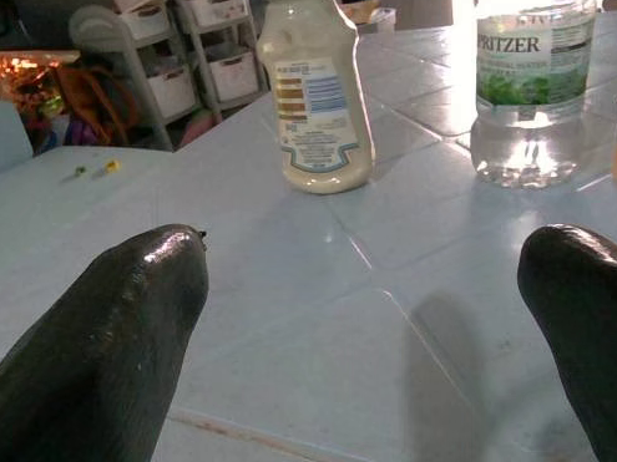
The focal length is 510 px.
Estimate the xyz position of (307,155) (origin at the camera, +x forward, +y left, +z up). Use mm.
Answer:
(313, 1, 47)

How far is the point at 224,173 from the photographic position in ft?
1.29

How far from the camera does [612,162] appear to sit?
28.8 centimetres

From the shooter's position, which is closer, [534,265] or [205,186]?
[534,265]

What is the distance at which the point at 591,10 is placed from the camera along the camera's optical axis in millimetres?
240

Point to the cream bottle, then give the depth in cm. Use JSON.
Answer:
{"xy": [313, 74], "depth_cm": 28.6}

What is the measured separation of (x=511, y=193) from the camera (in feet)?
0.96

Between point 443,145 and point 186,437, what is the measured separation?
27.2cm

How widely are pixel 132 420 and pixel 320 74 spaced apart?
0.25 metres

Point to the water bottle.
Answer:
(531, 49)

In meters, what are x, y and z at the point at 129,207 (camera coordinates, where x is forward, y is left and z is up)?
(0.369, 0.127, 0.017)

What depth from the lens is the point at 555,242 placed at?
0.293ft

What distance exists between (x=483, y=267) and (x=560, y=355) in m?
0.15

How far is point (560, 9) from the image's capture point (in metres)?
0.24

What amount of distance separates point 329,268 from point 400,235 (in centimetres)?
4.5

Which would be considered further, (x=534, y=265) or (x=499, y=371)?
(x=499, y=371)

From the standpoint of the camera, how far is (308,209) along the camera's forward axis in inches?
12.58

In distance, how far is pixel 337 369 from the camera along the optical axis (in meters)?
0.20

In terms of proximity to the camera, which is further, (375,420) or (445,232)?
(445,232)
